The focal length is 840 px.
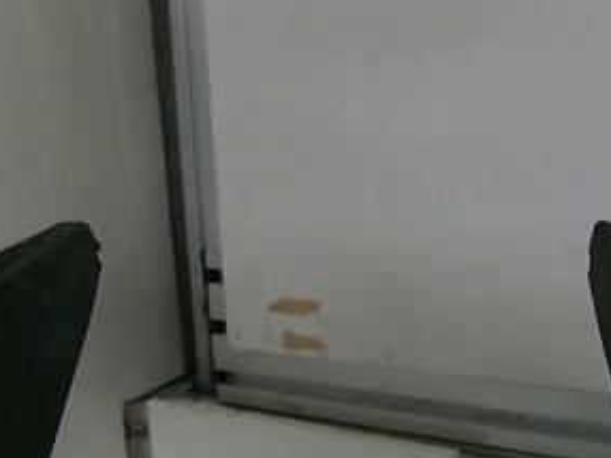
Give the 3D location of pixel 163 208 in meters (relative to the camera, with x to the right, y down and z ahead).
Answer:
(-0.089, -0.014, 0.538)

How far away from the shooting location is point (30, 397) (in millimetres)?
127

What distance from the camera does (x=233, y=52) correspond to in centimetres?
42.7

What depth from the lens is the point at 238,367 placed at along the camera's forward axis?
1.568 feet

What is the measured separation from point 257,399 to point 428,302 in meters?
0.130

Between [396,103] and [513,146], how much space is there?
0.195 ft

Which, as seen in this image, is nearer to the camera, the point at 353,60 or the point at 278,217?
the point at 353,60

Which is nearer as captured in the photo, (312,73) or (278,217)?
(312,73)

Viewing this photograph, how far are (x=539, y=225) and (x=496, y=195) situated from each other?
2.3cm

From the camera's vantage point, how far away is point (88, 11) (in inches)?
18.82

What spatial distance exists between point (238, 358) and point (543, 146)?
216 millimetres

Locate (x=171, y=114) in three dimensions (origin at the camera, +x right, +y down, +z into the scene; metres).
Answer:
(-0.080, -0.069, 0.506)

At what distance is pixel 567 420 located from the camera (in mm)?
369

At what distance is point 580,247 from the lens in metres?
0.347

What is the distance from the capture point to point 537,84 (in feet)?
1.124

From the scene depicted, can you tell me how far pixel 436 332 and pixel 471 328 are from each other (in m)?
0.017

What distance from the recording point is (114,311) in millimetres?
512

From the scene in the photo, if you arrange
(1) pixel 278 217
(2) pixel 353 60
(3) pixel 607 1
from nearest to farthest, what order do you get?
(3) pixel 607 1, (2) pixel 353 60, (1) pixel 278 217

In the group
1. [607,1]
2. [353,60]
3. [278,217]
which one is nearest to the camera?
[607,1]

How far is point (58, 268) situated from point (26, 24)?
1.132 ft

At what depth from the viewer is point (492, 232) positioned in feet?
1.204

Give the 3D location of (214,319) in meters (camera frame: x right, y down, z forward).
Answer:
(-0.051, 0.051, 0.490)
